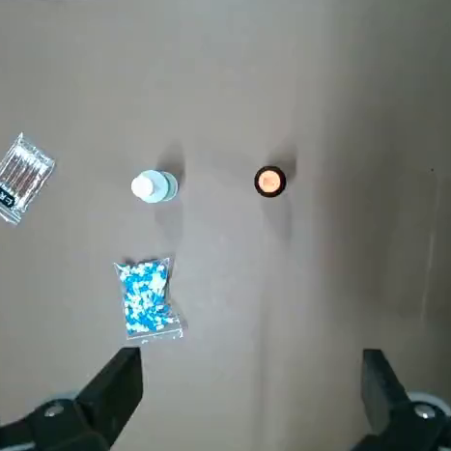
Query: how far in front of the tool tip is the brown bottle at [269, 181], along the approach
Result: 35.3 centimetres.
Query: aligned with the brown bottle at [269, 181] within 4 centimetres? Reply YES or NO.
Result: NO.
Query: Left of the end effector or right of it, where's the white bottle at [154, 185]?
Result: Left.
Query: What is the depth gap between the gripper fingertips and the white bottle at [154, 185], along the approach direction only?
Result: 36.4 centimetres.
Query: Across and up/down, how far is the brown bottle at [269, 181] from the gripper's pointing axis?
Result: Left 0.3 centimetres and up 7.6 centimetres.
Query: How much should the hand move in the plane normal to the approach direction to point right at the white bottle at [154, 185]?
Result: Left 16.2 centimetres and up 7.0 centimetres.
